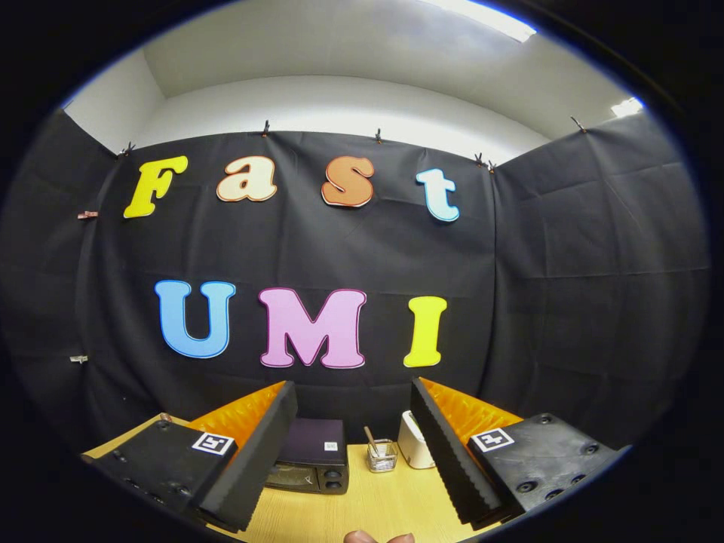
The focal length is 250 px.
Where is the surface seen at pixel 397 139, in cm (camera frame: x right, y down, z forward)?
(16.8, -71.8, 100.2)

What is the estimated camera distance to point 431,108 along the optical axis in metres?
1.137

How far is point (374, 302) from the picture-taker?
83.2 cm

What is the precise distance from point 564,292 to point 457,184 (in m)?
0.700

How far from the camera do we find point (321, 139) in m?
0.895

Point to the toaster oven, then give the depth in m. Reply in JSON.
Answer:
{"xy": [314, 458], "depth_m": 0.370}

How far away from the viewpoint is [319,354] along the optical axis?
0.766 metres

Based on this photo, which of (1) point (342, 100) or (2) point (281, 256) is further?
(1) point (342, 100)

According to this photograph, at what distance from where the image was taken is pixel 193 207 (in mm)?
744

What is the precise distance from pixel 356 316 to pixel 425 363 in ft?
1.101

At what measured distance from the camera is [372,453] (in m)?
0.527

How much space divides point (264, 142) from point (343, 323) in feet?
2.928

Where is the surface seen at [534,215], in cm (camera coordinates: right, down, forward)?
(71.7, -27.7, 82.2)

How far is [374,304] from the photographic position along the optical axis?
0.832 meters

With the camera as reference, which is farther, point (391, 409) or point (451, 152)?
point (451, 152)

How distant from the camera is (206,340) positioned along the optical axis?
0.694 m

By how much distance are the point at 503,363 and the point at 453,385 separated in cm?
23.4

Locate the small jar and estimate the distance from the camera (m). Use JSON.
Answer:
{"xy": [381, 455], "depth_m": 0.520}

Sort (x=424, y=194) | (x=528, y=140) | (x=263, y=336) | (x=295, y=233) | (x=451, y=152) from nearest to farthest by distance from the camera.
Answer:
(x=263, y=336), (x=295, y=233), (x=424, y=194), (x=451, y=152), (x=528, y=140)
